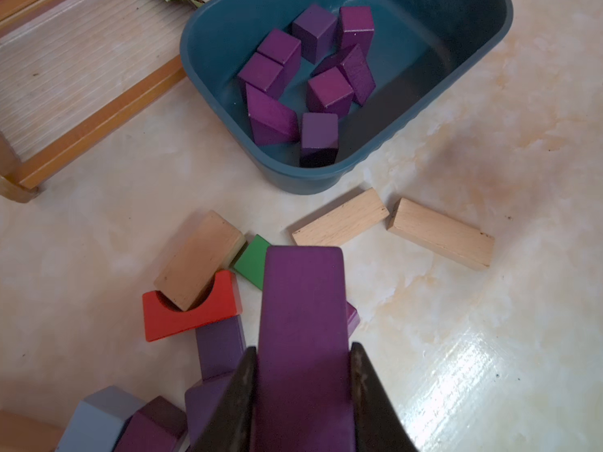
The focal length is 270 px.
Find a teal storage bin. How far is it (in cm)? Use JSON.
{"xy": [440, 8], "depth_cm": 25.9}
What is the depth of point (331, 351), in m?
0.085
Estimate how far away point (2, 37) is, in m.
0.269
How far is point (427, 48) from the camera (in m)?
0.274
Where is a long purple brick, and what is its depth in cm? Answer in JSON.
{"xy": [302, 417], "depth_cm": 7.8}
